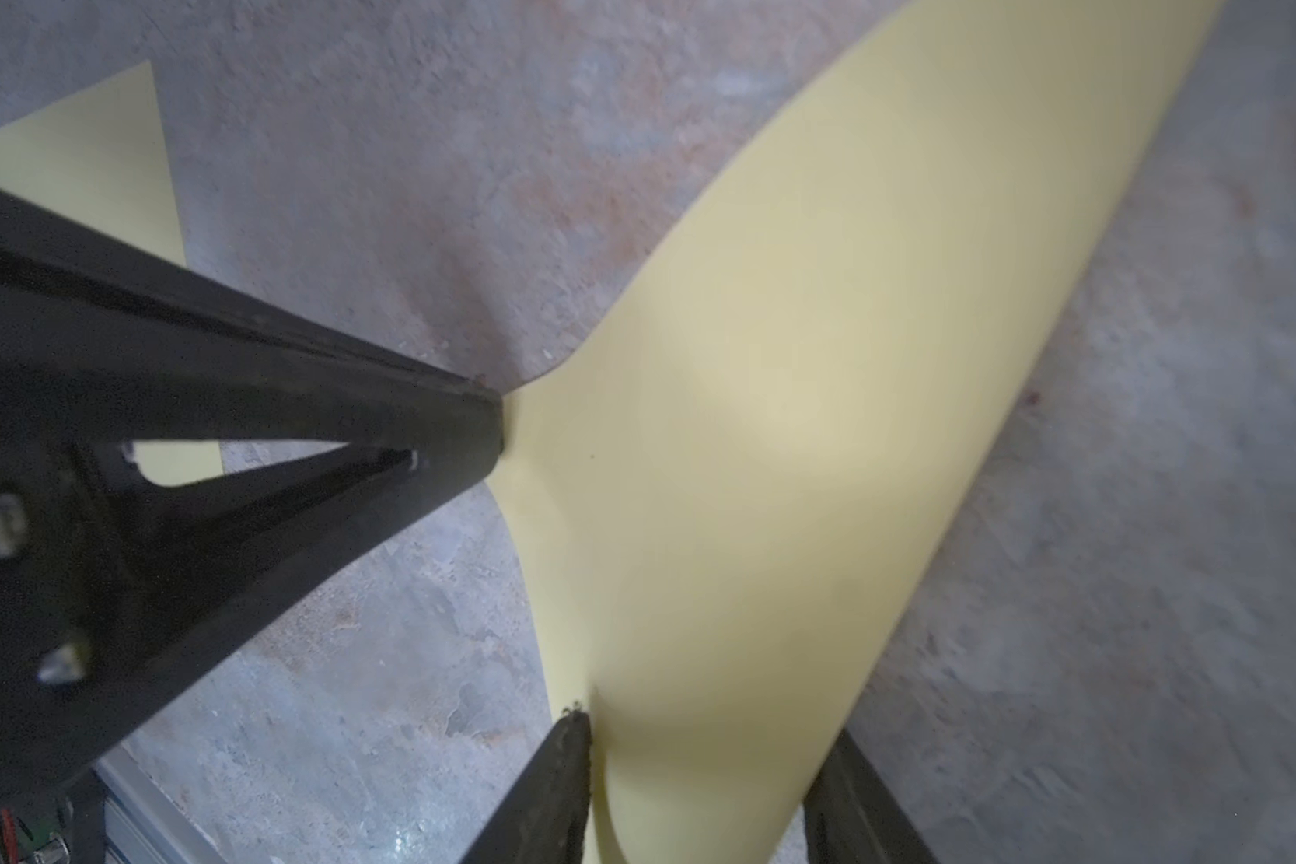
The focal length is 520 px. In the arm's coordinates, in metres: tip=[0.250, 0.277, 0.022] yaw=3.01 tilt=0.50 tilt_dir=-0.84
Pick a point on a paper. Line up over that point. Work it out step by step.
Paper: pixel (82, 161)
Where the gripper would land: (719, 701)
Offset right in the picture ≈ -0.210 m
Offset up in the picture ≈ 0.119 m
Picture right, in the arm's axes = (cos(yaw), sin(yaw)) = (cos(3.01), sin(3.01)) = (-0.991, 0.131)
Picture up, in the arm's axes = (-sin(yaw), cos(yaw)) = (-0.131, -0.991)
Move = offset right × picture right + offset up × picture up = -0.210 × (-0.991, 0.131) + 0.119 × (-0.131, -0.991) = (0.193, -0.145) m
New position = tip + move = (0.250, 0.277) + (0.193, -0.145) = (0.443, 0.132) m
Distance to move = √(0.193² + (-0.145)²) = 0.241 m
Lined up already (within 0.02 m)? 0.241 ≥ 0.02, so no
